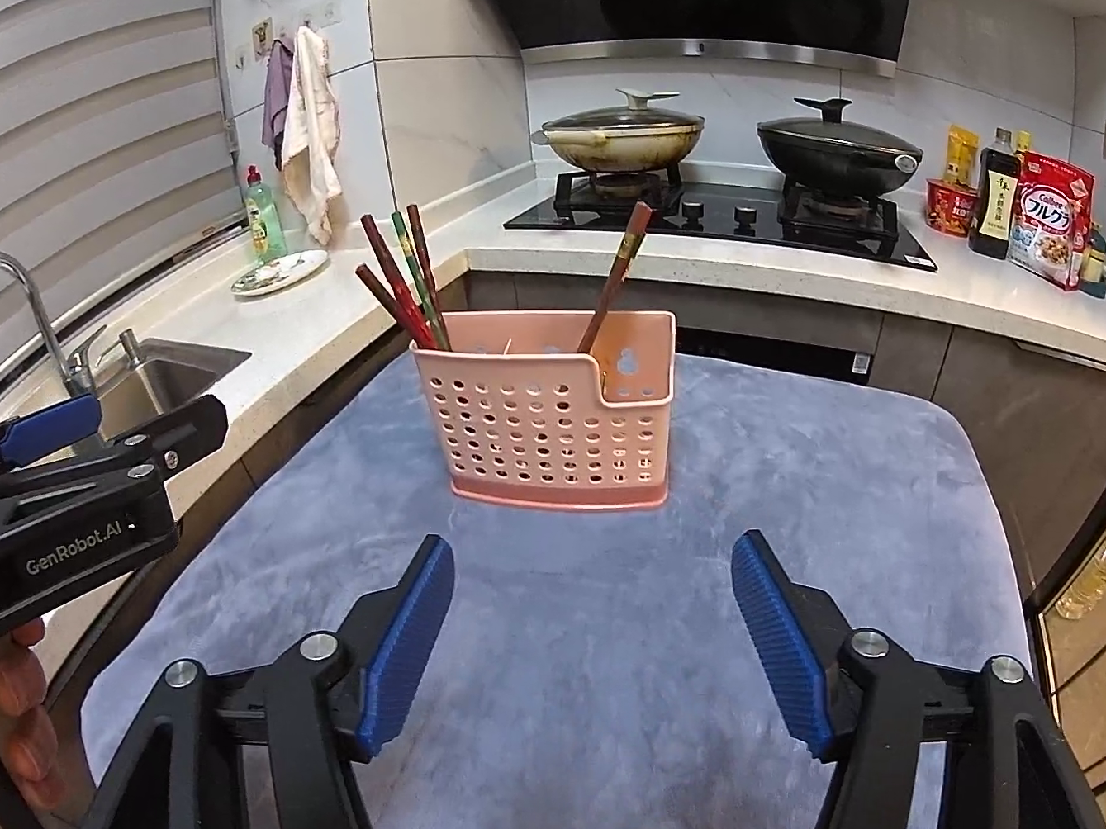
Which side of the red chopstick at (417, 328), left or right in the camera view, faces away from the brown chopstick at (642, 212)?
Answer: left
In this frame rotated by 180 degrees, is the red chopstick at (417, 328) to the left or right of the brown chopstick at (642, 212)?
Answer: right
